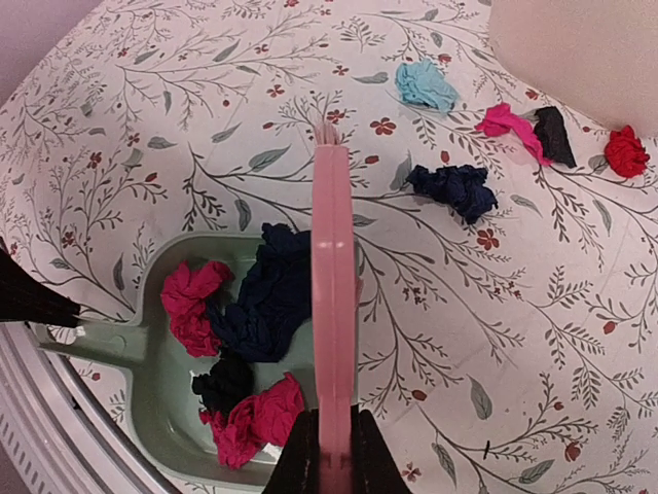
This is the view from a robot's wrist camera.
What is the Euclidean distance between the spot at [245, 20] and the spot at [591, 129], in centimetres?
33.9 centimetres
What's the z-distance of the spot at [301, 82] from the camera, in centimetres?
25.8 centimetres
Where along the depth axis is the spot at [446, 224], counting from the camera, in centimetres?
20.4 centimetres
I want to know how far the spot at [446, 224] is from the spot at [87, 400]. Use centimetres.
27.4 centimetres
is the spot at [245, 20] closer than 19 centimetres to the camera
no
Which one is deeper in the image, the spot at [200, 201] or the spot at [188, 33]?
the spot at [188, 33]
